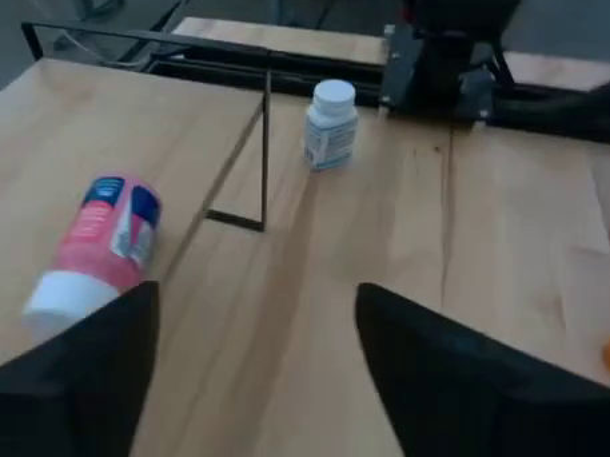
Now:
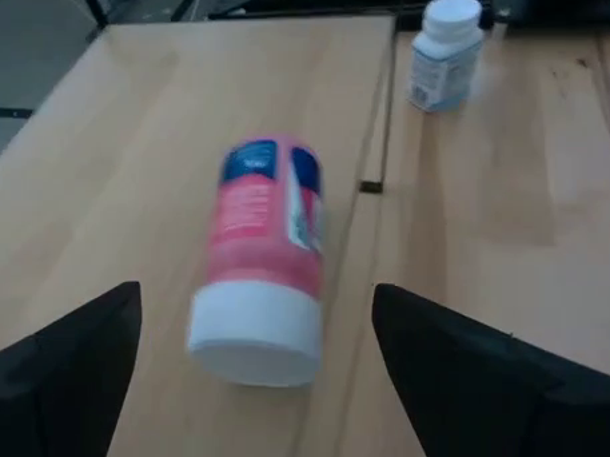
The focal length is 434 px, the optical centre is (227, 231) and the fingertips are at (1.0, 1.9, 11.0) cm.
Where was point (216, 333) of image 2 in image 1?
[40, 304]
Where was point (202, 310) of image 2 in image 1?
[39, 289]
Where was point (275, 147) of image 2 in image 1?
[122, 183]
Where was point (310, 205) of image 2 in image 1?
[137, 228]
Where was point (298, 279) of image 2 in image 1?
[110, 277]
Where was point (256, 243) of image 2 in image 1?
[87, 248]
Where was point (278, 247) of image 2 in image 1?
[101, 253]
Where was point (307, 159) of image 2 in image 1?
[146, 196]
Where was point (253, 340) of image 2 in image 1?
[54, 309]
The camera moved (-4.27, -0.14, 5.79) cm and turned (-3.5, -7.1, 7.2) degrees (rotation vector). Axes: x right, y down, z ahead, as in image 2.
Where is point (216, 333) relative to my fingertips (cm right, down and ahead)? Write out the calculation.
In image 1: (40, 304)
Lens distortion: small
With the camera's turn undone = (40, 304) rotated by (3.5, 7.1, -7.2) degrees = (110, 293)
Parallax in x = 110 - 216 = -106 px
Pixels from centre = 110 - 227 = -117 px
Depth = (focal length * move right - pixels from centre * move ahead) / parallax = (434 * (-4.27) - (-117) * 5.79) / (-106) = (-1853.18 - (-677.43)) / (-106) = -1175.75 / (-106) = 11.1 cm
Right of the camera = (x - centre x) * depth / focal length = (216 - 227) * 11.1 / 434 = -0.3 cm
Down from the camera = (y - centre y) * depth / focal length = (333 - 231) * 11.1 / 434 = 2.6 cm
From the fingertips = (right, down, depth) - fingertips = (-0.3, 2.6, 11.1) - (1.0, 1.9, 11.0) = (-1.3, 0.7, 0.1) cm
Would closing now pinch that exact spot? yes
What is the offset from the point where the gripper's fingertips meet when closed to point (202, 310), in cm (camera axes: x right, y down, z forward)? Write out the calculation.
In image 1: (39, 289)
Lens distortion: small
With the camera's turn undone = (39, 289) rotated by (3.5, 7.1, -7.2) degrees = (107, 279)
Parallax in x = 107 - 202 = -95 px
Pixels from centre = 107 - 227 = -120 px
Depth = (focal length * move right - pixels from centre * move ahead) / parallax = (434 * (-4.27) - (-120) * 5.79) / (-95) = (-1853.18 - (-694.8)) / (-95) = -1158.38 / (-95) = 12.2 cm
Right of the camera = (x - centre x) * depth / focal length = (202 - 227) * 12.2 / 434 = -0.7 cm
Down from the camera = (y - centre y) * depth / focal length = (310 - 231) * 12.2 / 434 = 2.2 cm
From the fingertips = (right, down, depth) - fingertips = (-0.7, 2.2, 12.2) - (1.0, 1.9, 11.0) = (-1.7, 0.3, 1.2) cm
Would closing now pinch that exact spot? maybe
